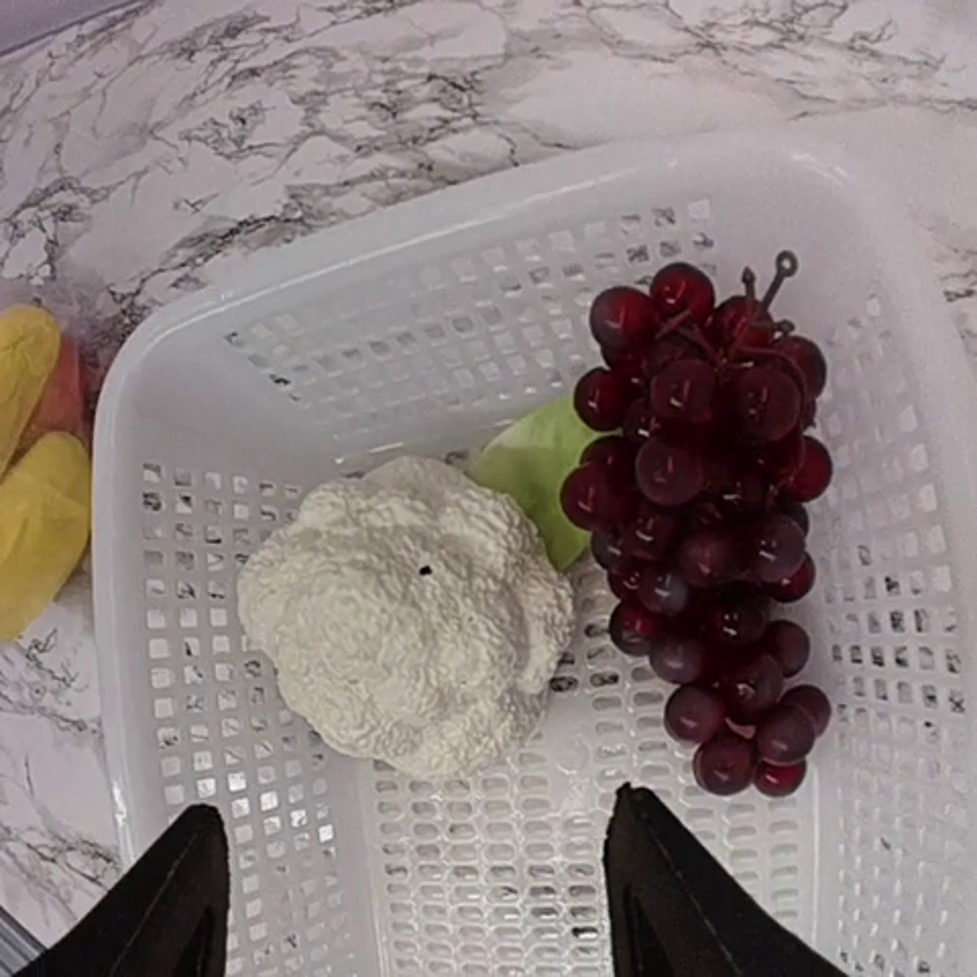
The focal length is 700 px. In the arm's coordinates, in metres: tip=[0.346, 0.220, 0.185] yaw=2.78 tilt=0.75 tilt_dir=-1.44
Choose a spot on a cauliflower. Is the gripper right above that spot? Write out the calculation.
Cauliflower: at (408, 609)
Going straight down, the gripper lands at: (591, 698)
Gap right in the picture ≈ -0.042 m
Gap up in the picture ≈ 0.035 m
Picture right, in the arm's axes = (cos(yaw), sin(yaw)) = (cos(2.78), sin(2.78)) = (-0.935, 0.354)
Picture up, in the arm's axes = (-sin(yaw), cos(yaw)) = (-0.354, -0.935)
Move = gap right × picture right + gap up × picture up = -0.042 × (-0.935, 0.354) + 0.035 × (-0.354, -0.935) = (0.027, -0.048) m
Target = tip + move = (0.346, 0.220) + (0.027, -0.048) = (0.373, 0.172) m
Distance to move = √(0.027² + (-0.048)²) = 0.055 m
Lined up (within 0.02 m)? 0.055 ≥ 0.02, so no
